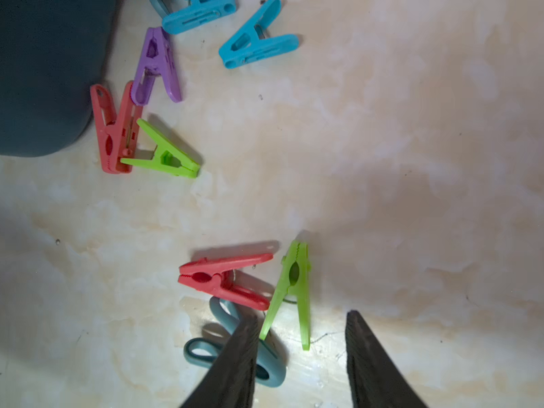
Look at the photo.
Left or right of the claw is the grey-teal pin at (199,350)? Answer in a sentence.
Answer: The lateral correction needed for the grey-teal pin at (199,350) is to the left.
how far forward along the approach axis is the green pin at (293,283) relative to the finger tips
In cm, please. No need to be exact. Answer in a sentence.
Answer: Along the gripper's pointing direction, the green pin at (293,283) lies ahead of the fingertips by 4 centimeters.
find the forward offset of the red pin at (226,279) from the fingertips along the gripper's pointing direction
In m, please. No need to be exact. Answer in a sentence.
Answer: Along the gripper's pointing direction, the red pin at (226,279) lies ahead of the fingertips by 0.04 meters.
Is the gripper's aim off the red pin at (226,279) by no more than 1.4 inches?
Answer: Nope.
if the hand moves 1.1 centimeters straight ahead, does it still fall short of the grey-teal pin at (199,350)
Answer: Yep.
